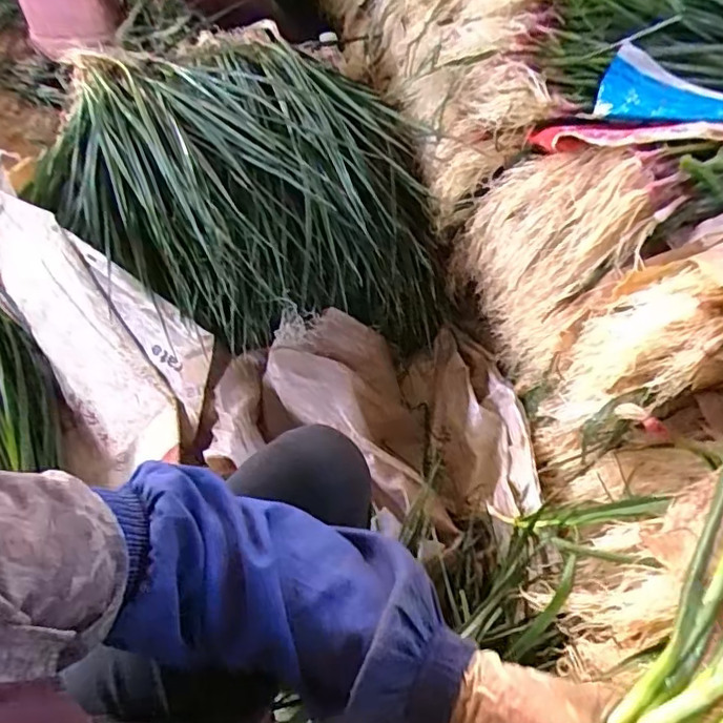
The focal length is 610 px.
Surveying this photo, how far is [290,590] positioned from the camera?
0.38 meters

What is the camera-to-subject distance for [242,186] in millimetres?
879

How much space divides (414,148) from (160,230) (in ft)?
1.29

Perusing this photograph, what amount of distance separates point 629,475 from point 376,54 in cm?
94.2

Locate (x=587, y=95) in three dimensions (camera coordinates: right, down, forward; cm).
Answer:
(28.6, -33.6, 77.3)

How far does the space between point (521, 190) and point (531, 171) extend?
1.01 inches

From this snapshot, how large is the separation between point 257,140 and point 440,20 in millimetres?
328

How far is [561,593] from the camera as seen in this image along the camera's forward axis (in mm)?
574

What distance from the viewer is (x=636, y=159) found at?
2.262 feet

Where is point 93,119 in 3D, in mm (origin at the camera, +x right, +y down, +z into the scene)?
(-419, -378, 957)

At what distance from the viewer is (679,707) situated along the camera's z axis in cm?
32.2

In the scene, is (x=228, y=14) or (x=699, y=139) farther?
(x=228, y=14)

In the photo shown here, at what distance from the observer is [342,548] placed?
1.363 feet

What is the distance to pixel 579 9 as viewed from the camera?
809 mm

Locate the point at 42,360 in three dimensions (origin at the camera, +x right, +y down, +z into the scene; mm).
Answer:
(-514, -1, 987)

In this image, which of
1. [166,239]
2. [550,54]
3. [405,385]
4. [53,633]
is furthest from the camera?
[405,385]

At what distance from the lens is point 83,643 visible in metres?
0.34

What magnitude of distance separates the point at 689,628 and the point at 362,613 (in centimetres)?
18.9

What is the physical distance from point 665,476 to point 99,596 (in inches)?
20.80

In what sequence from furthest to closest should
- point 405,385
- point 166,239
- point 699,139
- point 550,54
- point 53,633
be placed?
point 405,385 → point 166,239 → point 550,54 → point 699,139 → point 53,633

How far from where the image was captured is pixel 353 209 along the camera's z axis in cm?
86.7

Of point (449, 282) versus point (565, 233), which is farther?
point (449, 282)

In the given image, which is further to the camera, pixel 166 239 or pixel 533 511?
pixel 166 239
